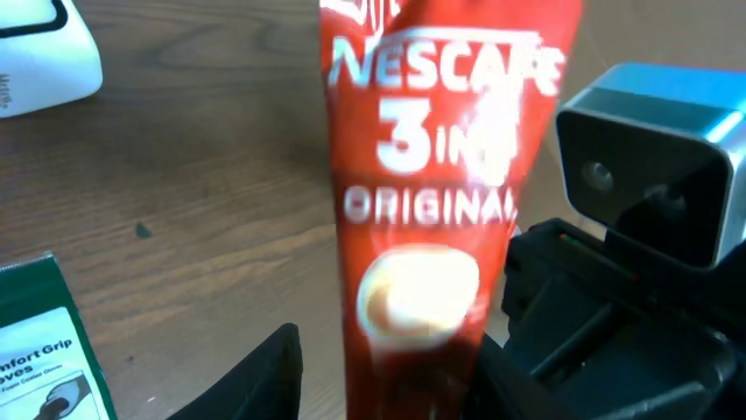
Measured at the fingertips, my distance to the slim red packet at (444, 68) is 2.8 in.
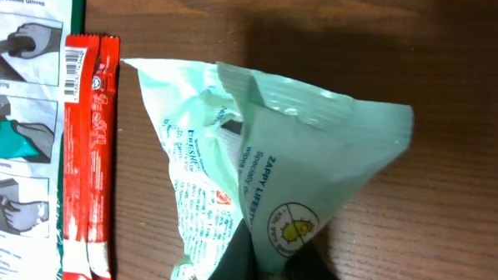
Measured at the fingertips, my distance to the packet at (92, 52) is 5.6 in.
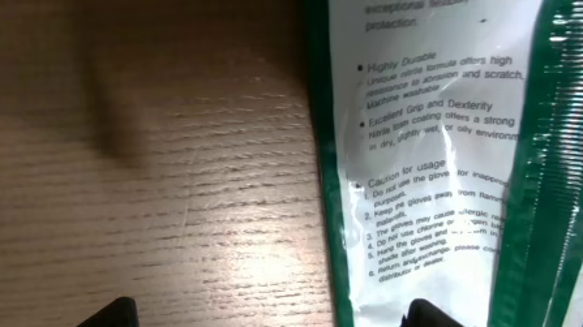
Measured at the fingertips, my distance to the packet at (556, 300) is 4.4 in.
